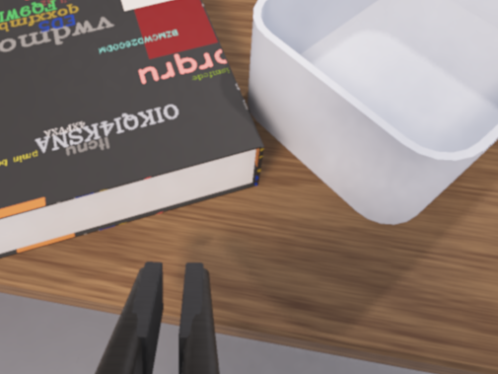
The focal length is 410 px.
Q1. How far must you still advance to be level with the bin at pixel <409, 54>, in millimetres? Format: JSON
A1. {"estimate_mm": 105}

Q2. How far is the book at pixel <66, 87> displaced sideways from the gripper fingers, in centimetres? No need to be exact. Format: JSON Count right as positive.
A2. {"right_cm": -5}

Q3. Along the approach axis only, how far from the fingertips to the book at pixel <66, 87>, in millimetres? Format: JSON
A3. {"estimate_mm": 58}

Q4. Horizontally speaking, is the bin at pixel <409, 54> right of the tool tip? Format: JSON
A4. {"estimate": true}

